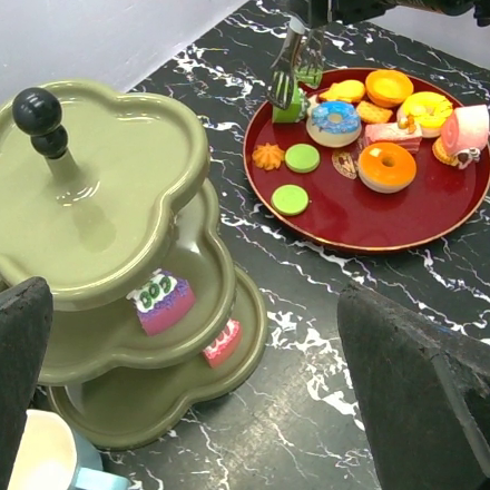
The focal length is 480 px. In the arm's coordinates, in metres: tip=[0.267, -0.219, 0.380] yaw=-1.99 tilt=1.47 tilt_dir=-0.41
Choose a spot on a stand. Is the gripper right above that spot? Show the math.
Stand: pixel (71, 193)
Spot straight below the gripper: (237, 466)
Gap right in the image ≈ -0.101 m
Gap up in the image ≈ 0.142 m
Image right, in the arm's axes = (cos(yaw), sin(yaw)) = (cos(-1.99), sin(-1.99)) = (-0.407, -0.913)
Image up, in the arm's axes = (-sin(yaw), cos(yaw)) = (0.913, -0.407)
Move = gap right × image right + gap up × image up = -0.101 × (-0.407, -0.913) + 0.142 × (0.913, -0.407) = (0.171, 0.034) m
Goal = tip + move = (0.267, -0.219) + (0.171, 0.034) = (0.438, -0.185) m
Length of the move = √(0.171² + 0.034²) = 0.174 m
Lined up (within 0.02 m)? 0.174 ≥ 0.02, so no
